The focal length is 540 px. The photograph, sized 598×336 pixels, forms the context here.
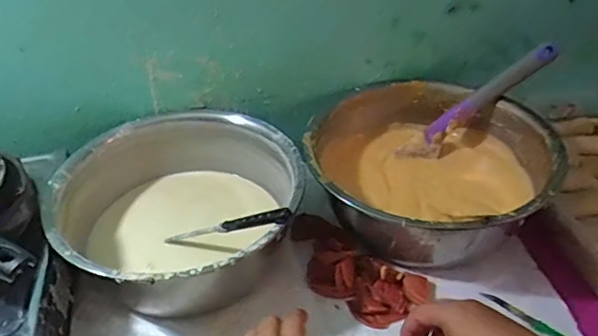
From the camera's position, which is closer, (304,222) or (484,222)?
(484,222)

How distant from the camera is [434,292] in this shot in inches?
25.90

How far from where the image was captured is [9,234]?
1.879 feet

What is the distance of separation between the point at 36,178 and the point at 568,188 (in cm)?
70.4

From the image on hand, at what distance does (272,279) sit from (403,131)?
30.0 centimetres

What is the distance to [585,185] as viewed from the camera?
74.9cm

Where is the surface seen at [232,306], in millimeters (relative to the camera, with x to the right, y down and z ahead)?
(-82, 168, 652)

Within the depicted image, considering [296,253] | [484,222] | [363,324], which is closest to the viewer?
[484,222]

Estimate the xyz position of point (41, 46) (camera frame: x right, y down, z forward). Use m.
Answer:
(-0.333, -0.157, 0.688)

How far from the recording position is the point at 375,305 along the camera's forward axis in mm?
630

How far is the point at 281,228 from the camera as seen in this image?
577 millimetres

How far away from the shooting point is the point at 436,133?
2.520 feet

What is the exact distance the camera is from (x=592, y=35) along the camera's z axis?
2.897 feet

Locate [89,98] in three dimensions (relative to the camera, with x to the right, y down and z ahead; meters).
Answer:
(-0.288, -0.096, 0.734)

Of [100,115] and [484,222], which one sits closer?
[484,222]

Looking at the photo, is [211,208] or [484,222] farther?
[211,208]

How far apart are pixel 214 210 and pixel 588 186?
0.500 metres

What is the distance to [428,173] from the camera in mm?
749

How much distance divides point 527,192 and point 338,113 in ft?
0.890

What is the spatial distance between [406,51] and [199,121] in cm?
30.8

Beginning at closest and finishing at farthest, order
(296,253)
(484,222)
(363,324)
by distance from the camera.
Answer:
(484,222)
(363,324)
(296,253)

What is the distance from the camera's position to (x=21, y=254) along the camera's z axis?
16.45 inches

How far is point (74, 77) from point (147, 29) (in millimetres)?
118
